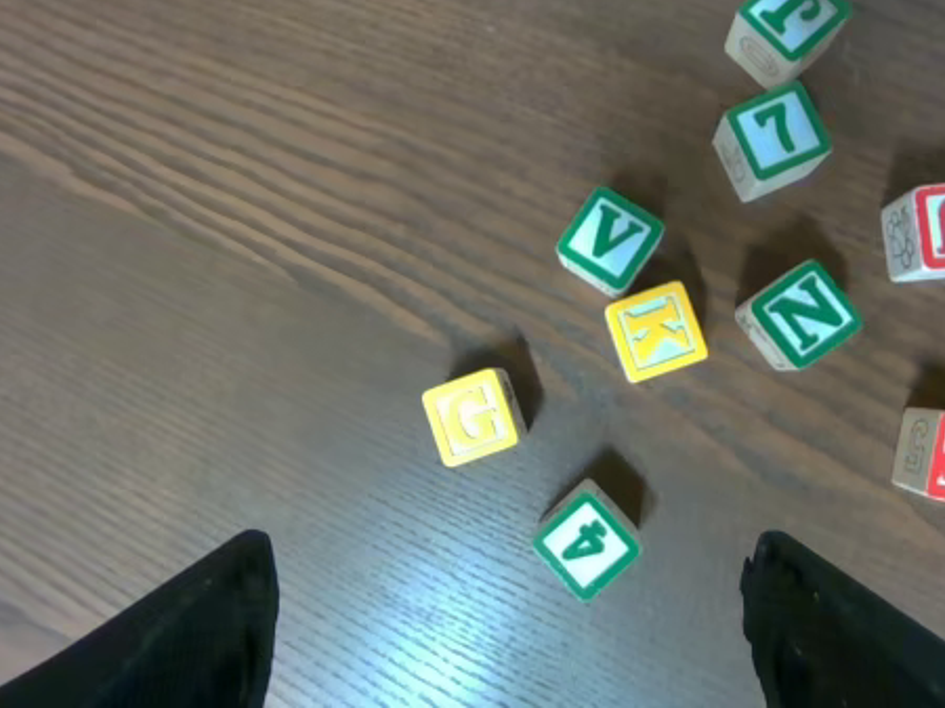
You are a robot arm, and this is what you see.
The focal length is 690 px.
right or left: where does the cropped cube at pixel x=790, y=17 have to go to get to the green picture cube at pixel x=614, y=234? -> Left.
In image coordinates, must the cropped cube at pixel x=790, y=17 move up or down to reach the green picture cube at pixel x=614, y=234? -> Down.
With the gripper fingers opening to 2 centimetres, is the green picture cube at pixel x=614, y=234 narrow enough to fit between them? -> No.
